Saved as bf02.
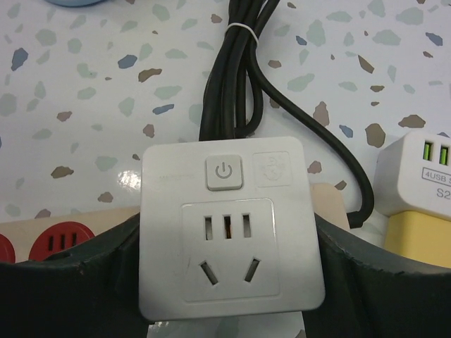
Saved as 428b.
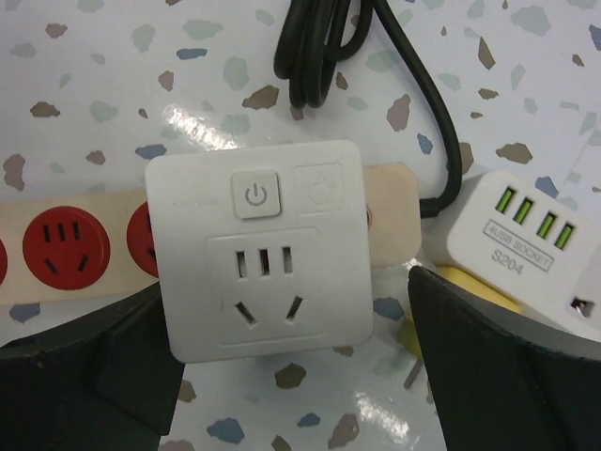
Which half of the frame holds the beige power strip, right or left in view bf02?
Left

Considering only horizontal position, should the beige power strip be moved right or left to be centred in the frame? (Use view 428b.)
Right

